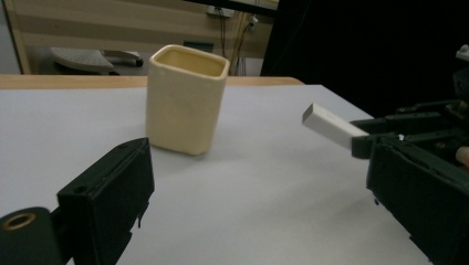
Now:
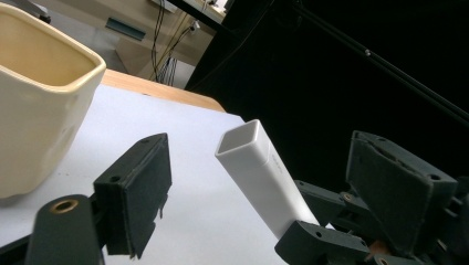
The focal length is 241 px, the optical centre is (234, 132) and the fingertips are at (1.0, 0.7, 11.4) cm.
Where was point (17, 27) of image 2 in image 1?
[177, 56]
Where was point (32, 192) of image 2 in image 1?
[208, 152]
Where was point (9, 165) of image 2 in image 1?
[200, 131]
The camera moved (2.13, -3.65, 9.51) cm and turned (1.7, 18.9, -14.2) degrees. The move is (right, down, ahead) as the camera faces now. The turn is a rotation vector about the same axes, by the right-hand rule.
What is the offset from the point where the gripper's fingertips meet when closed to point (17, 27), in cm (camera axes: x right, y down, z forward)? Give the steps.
Same point in image 1: (177, 56)
Lens distortion: small
Without the rotation = (177, 56) rotated by (-1.7, -18.9, 14.2) degrees = (108, 31)
Disparity in x = 108 - 17 = 91 px
Pixels from centre = 108 - 234 = -126 px
Depth = (focal length · move right - pixels from centre · move ahead) / disparity = (241 · 2.13 - (-126) · 9.51) / 91 = (513.33 - (-1198.26)) / 91 = 1711.59 / 91 = 18.8 cm
Right of the camera ≈ -17.1 cm
Down from the camera ≈ -8.3 cm
From the fingertips = (right, down, depth) - fingertips = (-17.1, -8.3, 18.8) - (1.0, 0.7, 11.4) = (-18.1, -9.0, 7.4) cm
Would closing now pinch that exact spot? no
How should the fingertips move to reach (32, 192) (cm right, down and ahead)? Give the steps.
Same point in image 1: (208, 152)
Lens distortion: small
Without the rotation = (208, 152) rotated by (-1.7, -18.9, 14.2) degrees = (116, 143)
Disparity in x = 116 - 32 = 84 px
Pixels from centre = 116 - 234 = -118 px
Depth = (focal length · move right - pixels from centre · move ahead) / disparity = (241 · 2.13 - (-118) · 9.51) / 84 = (513.33 - (-1122.18)) / 84 = 1635.51 / 84 = 19.5 cm
Right of the camera ≈ -16.6 cm
Down from the camera ≈ 4.9 cm
From the fingertips = (right, down, depth) - fingertips = (-16.6, 4.9, 19.5) - (1.0, 0.7, 11.4) = (-17.6, 4.2, 8.1) cm
Would closing now pinch that exact spot? no
